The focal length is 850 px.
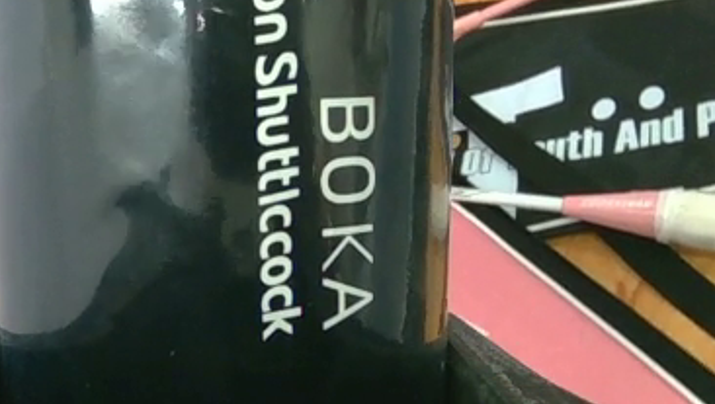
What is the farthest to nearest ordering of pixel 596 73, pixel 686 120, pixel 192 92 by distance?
pixel 596 73 → pixel 686 120 → pixel 192 92

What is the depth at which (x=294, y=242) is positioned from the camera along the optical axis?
0.324 ft

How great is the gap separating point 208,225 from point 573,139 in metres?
0.395

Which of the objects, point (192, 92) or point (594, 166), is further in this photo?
point (594, 166)

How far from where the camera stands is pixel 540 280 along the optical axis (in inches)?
16.15

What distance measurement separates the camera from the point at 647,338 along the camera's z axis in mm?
375

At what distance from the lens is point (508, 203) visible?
44.4 centimetres

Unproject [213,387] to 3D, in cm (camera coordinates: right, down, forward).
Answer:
(-1.7, 2.2, 9.7)

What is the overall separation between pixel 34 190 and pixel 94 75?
1.7cm

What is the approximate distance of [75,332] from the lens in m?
0.099

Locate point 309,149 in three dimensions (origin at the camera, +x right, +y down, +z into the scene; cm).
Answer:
(-0.6, -0.6, 9.9)

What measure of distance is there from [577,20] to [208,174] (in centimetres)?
45.0

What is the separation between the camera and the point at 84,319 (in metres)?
0.099

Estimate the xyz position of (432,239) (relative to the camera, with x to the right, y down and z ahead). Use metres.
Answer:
(0.009, 0.005, 0.115)

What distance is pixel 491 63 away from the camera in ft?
1.738

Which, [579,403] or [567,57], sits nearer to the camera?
[579,403]

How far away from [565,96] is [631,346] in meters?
0.165

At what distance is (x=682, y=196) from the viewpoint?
0.397 meters

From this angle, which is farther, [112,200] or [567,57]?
[567,57]

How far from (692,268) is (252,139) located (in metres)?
0.347

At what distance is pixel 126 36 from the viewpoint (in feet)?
0.311

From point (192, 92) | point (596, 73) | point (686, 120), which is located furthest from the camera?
point (596, 73)

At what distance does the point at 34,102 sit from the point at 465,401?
2.85 inches
